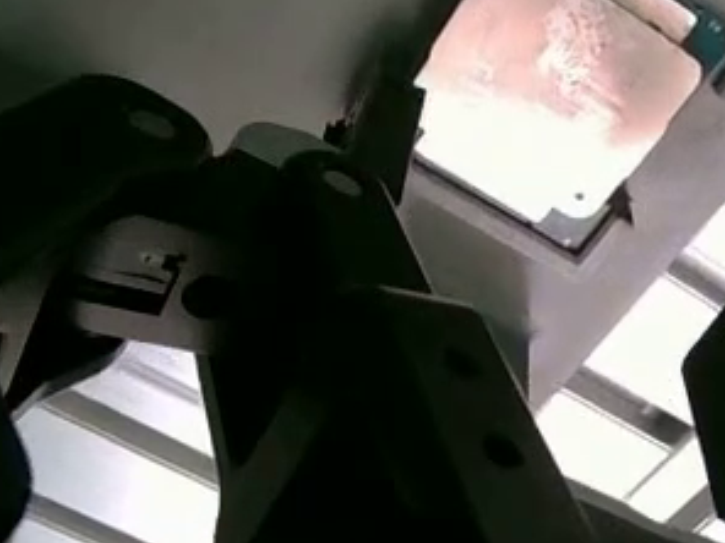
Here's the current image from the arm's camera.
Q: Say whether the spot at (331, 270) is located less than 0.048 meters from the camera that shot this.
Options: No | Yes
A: No
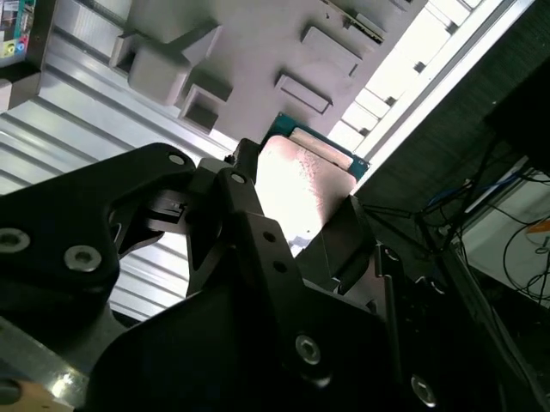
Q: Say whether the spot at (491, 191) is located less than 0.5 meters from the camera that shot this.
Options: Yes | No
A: No
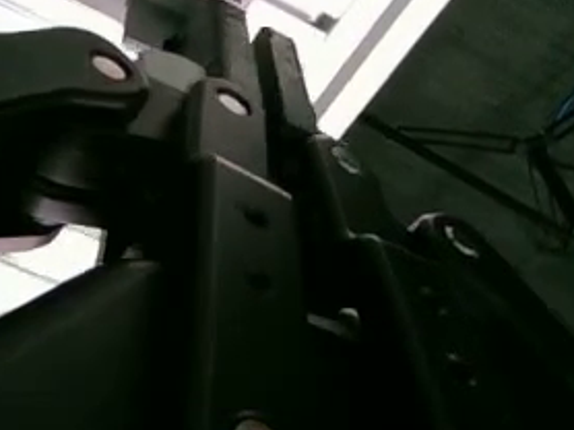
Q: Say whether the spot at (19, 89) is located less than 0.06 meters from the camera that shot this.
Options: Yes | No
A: No
